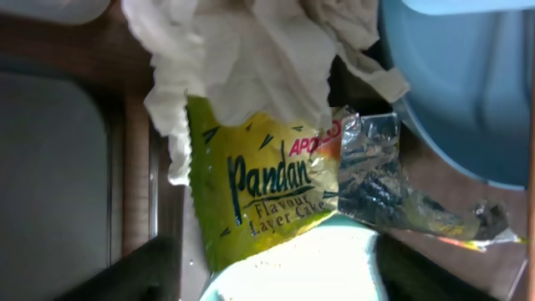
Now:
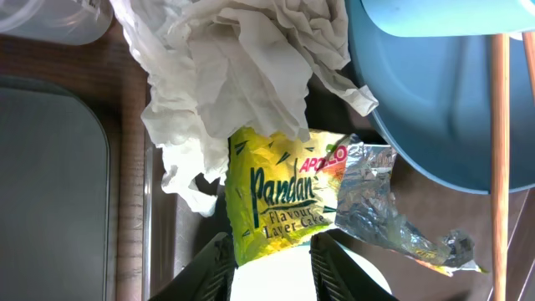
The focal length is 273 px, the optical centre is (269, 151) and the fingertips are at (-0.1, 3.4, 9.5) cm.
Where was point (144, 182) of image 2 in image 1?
[149, 173]
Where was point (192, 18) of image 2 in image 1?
out of view
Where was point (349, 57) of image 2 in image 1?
[377, 34]
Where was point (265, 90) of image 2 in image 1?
[282, 70]
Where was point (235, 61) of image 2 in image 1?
[248, 37]
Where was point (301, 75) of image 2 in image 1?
[324, 53]
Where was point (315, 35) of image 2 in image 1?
[340, 8]
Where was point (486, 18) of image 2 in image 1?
out of view
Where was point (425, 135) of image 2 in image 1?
[452, 126]
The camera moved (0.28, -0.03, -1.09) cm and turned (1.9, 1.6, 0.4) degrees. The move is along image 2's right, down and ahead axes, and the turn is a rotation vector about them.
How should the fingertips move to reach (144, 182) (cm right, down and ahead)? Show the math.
Match in image 1: (149, 173)
Lens distortion: small
With the camera's turn undone = (149, 173) rotated by (-1.9, -1.6, -0.4) degrees = (140, 183)
Parallax in x = 140 - 144 = -4 px, too small to triangulate
Depth ≈ 15.0 cm
Right of the camera ≈ -7.0 cm
Down from the camera ≈ 1.8 cm
Offset = (right, down, depth) - fingertips = (-7.0, 1.8, 15.0) - (-0.1, 3.4, 9.5) = (-6.9, -1.6, 5.5) cm
Between the fingers? no
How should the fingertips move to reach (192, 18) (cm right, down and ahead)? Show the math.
Match in image 1: out of view, so can't triangulate
Depth ≈ 9.3 cm
Right of the camera = (x - centre x) * depth / focal length = (192 - 269) * 9.3 / 273 = -2.6 cm
Down from the camera = (y - centre y) * depth / focal length = (18 - 151) * 9.3 / 273 = -4.5 cm
Offset = (right, down, depth) - fingertips = (-2.6, -4.5, 9.3) - (-0.1, 3.4, 9.5) = (-2.5, -7.9, -0.2) cm
Between the fingers? no
